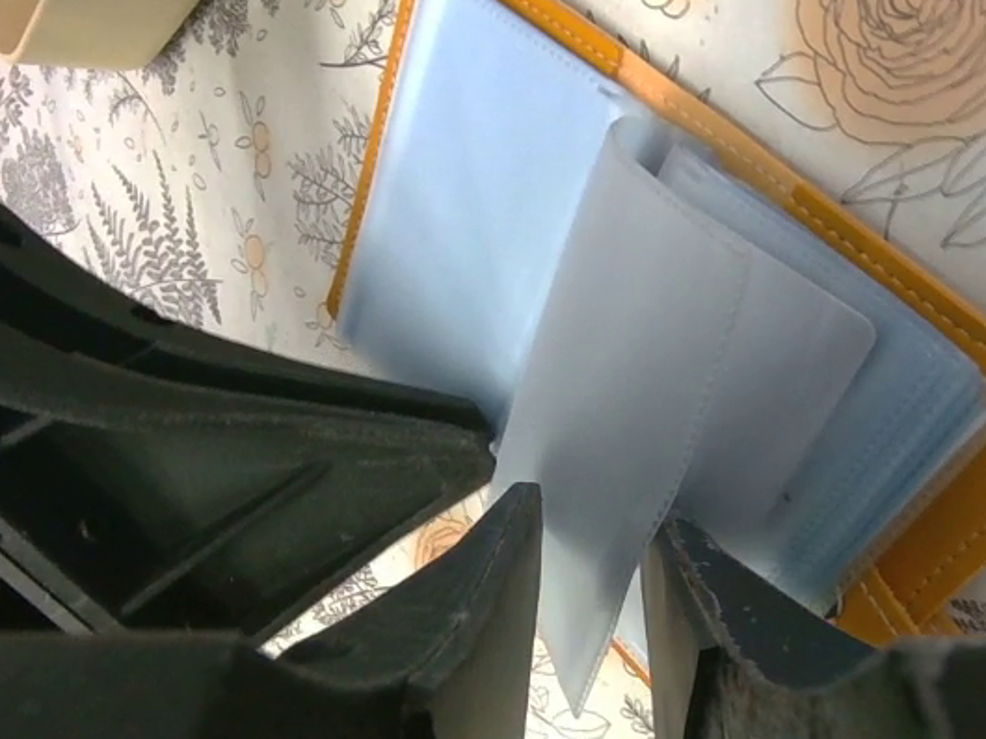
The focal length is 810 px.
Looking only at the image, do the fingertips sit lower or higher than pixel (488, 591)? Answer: higher
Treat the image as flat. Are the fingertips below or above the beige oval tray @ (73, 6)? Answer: below
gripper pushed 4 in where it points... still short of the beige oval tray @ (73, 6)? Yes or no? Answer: yes
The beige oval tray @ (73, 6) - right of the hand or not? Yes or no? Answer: no
